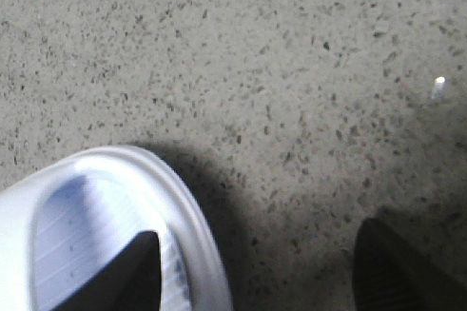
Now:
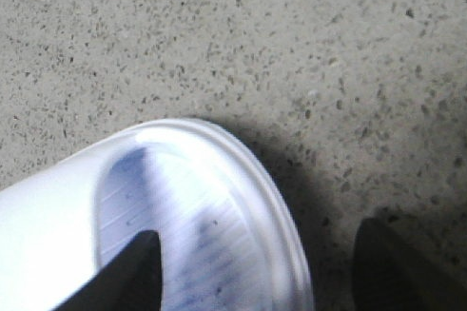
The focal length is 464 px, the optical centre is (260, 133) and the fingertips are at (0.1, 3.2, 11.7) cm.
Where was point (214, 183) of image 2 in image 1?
[147, 208]
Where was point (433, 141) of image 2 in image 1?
[346, 163]
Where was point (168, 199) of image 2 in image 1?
[108, 224]
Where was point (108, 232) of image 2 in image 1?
[53, 258]
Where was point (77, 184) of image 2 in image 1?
[16, 213]
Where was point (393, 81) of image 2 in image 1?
[312, 108]
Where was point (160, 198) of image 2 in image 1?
[100, 223]
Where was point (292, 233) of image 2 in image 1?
[213, 255]
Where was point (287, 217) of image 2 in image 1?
[209, 240]
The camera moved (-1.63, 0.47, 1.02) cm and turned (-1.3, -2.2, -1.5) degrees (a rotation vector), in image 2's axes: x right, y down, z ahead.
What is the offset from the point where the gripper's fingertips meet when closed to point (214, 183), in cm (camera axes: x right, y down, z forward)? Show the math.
Same point in image 1: (147, 208)
Lens distortion: small
Without the rotation = (147, 208) rotated by (1.3, 2.2, 1.5) degrees = (164, 194)
Parallax in x = 164 - 214 = -50 px
Pixels from centre = 164 - 260 = -96 px
Depth = (focal length * move right - pixels from centre * move ahead) / parallax = (464 * (-1.63) - (-96) * 1.02) / (-50) = (-756.32 - (-97.92)) / (-50) = -658.4 / (-50) = 13.2 cm
Right of the camera = (x - centre x) * depth / focal length = (214 - 260) * 13.2 / 464 = -1.3 cm
Down from the camera = (y - centre y) * depth / focal length = (183 - 133) * 13.2 / 464 = 1.4 cm
From the fingertips = (right, down, depth) - fingertips = (-1.3, 1.4, 13.2) - (0.1, 3.2, 11.7) = (-1.4, -1.8, 1.5) cm
Would the fingertips close on that exact spot? no
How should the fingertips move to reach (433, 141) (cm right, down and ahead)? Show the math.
Same point in image 1: (346, 163)
Lens distortion: small
Without the rotation = (346, 163) rotated by (1.3, 2.2, 1.5) degrees = (364, 155)
Parallax in x = 364 - 433 = -69 px
Pixels from centre = 364 - 260 = 104 px
Depth = (focal length * move right - pixels from centre * move ahead) / parallax = (464 * (-1.63) - 104 * 1.02) / (-69) = (-756.32 - 106.08) / (-69) = -862.4 / (-69) = 12.5 cm
Right of the camera = (x - centre x) * depth / focal length = (433 - 260) * 12.5 / 464 = 4.7 cm
Down from the camera = (y - centre y) * depth / focal length = (141 - 133) * 12.5 / 464 = 0.2 cm
From the fingertips = (right, down, depth) - fingertips = (4.7, 0.2, 12.5) - (0.1, 3.2, 11.7) = (4.6, -3.0, 0.8) cm
Would the fingertips close on that exact spot? no
